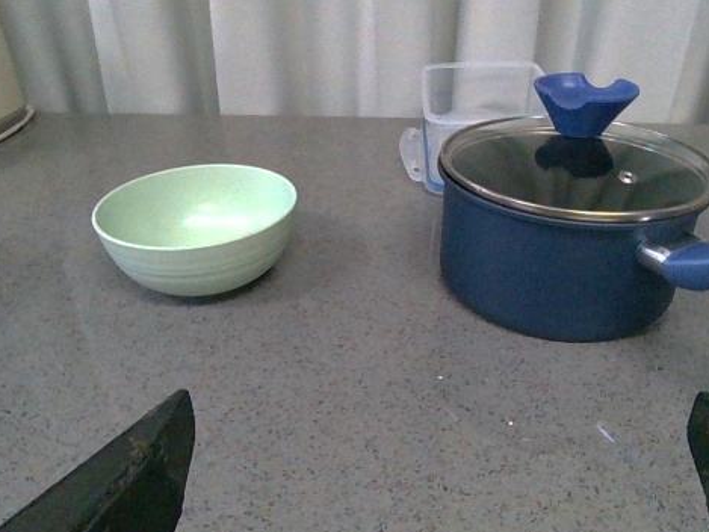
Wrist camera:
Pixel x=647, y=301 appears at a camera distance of 34.6cm.
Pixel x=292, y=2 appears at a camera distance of 72.7cm.
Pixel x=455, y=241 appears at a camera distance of 38.3cm.
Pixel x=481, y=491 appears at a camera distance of 26.7cm.
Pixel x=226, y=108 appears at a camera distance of 78.7cm.
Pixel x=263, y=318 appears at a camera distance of 39.0cm.
